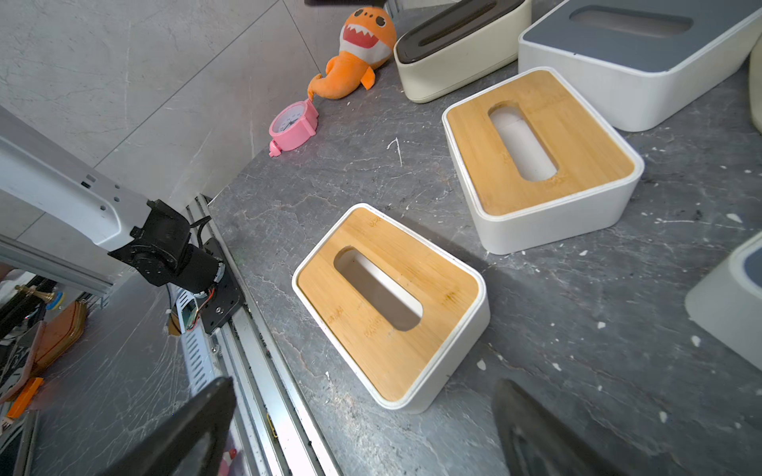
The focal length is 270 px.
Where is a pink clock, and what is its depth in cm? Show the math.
Location: (295, 124)
Endpoints: (272, 137), (317, 113)
Apparent size = sqrt((317 - 272)^2 + (137 - 113)^2) = 51 px
True size: about 10.9 cm
Depth = focal length * true size / apparent size = 270 * 10.9 / 51 = 57.7 cm
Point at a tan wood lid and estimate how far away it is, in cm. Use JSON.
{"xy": [591, 162], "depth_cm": 22.5}
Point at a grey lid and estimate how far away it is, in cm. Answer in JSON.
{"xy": [647, 53], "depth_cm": 25.0}
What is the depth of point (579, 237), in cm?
25.4
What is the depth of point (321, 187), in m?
0.47
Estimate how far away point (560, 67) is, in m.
0.31
